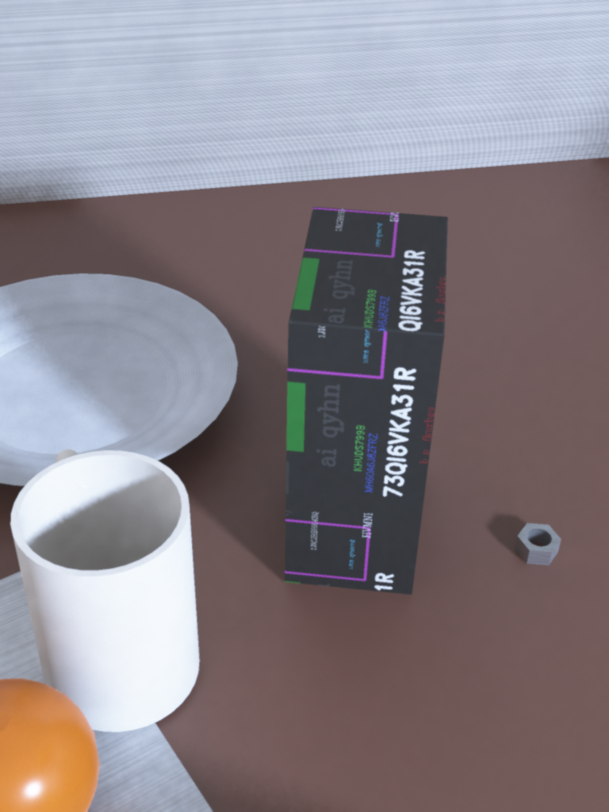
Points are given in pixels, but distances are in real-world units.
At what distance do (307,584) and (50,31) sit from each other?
437 millimetres

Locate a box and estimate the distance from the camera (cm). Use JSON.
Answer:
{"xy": [362, 396], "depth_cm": 47.5}

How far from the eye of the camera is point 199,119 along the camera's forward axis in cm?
82.3

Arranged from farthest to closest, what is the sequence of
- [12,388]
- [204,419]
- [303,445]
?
[12,388]
[204,419]
[303,445]

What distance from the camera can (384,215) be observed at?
521mm

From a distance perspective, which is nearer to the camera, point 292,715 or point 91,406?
point 292,715

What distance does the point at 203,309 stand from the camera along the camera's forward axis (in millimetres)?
701

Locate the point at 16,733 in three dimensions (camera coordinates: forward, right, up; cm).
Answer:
(41.3, -10.7, -12.1)

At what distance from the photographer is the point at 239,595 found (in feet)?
1.81

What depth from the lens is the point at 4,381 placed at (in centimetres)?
66.9

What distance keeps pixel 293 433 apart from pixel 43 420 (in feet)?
0.68

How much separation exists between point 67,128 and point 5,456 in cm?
30.2

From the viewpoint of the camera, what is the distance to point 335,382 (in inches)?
18.57

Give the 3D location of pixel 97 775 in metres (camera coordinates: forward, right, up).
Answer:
(0.437, -0.081, -0.145)

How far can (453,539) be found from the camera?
583 millimetres

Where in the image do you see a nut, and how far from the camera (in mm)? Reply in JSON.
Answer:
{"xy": [540, 537], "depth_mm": 579}

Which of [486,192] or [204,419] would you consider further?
[486,192]

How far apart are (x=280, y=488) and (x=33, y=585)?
0.642 feet

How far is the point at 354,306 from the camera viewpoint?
0.46 metres
